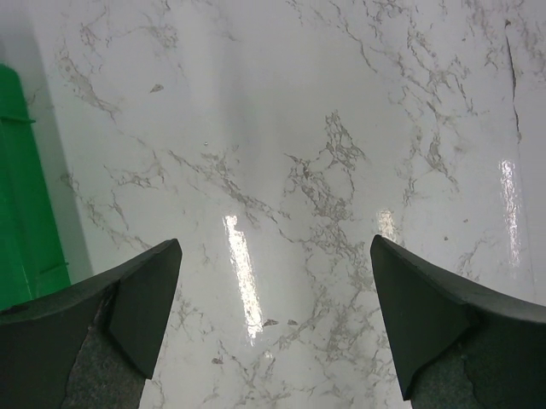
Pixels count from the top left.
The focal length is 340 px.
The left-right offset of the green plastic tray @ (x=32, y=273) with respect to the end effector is 18 centimetres to the left.
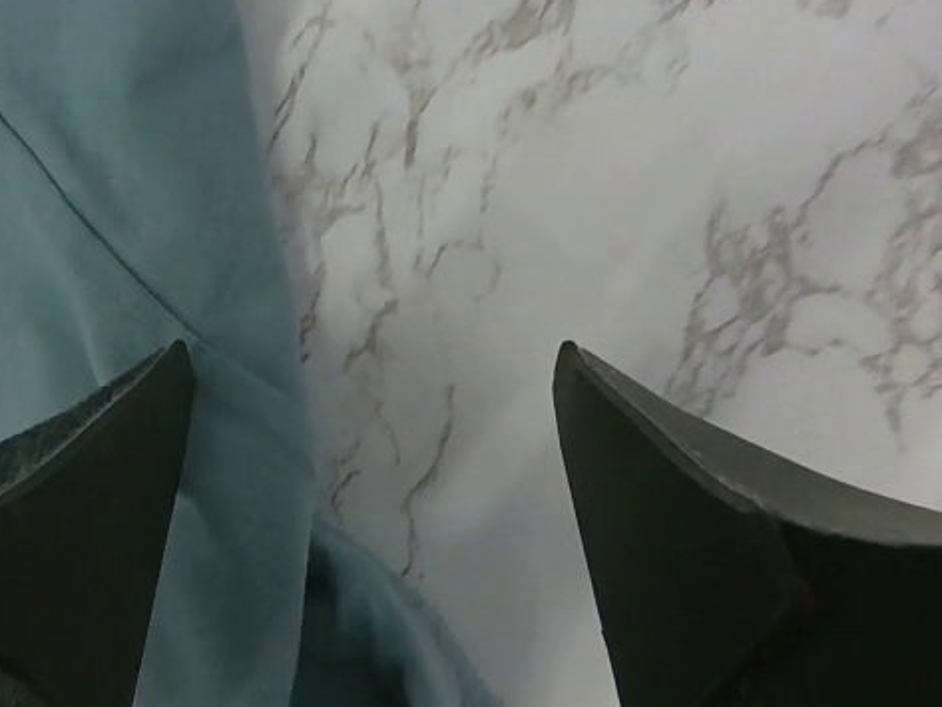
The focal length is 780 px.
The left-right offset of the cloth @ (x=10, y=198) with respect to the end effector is 7 centimetres to the left.
